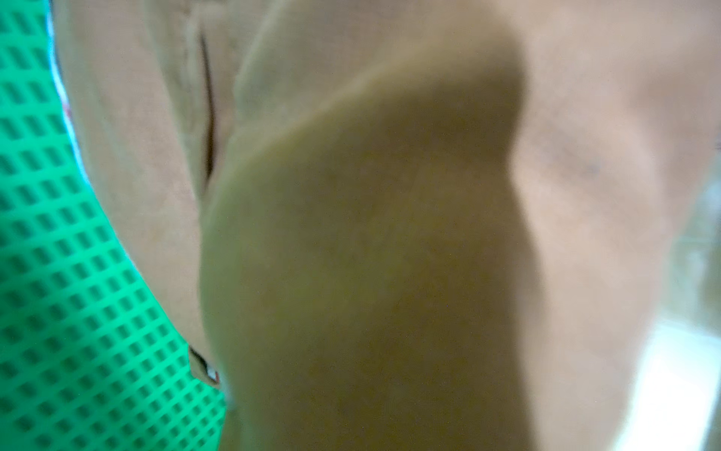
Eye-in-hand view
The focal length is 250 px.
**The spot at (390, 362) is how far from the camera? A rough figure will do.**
about 0.06 meters

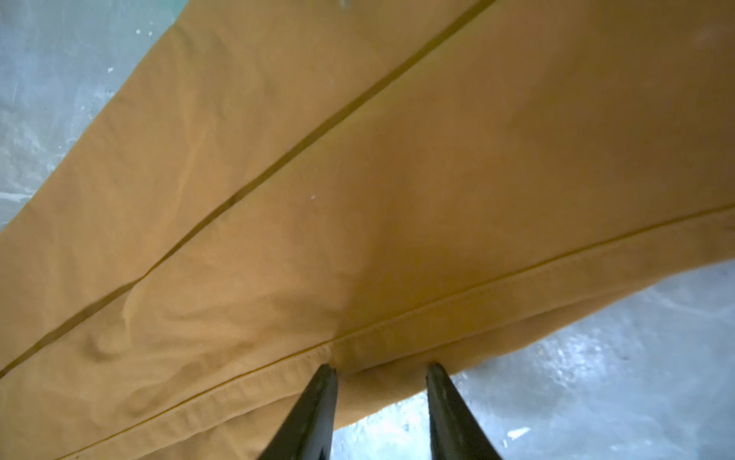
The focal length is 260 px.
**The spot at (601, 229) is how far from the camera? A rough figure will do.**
about 0.08 meters

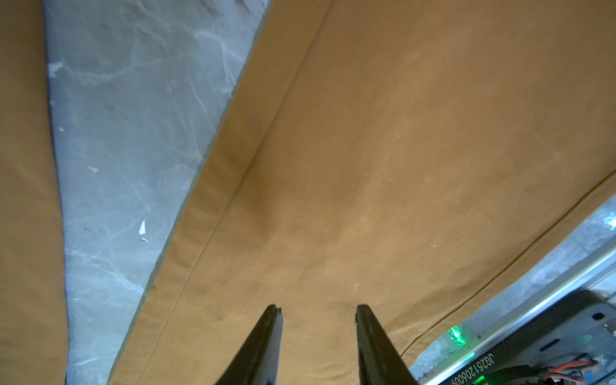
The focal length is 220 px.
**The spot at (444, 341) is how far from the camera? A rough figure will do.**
about 0.17 meters

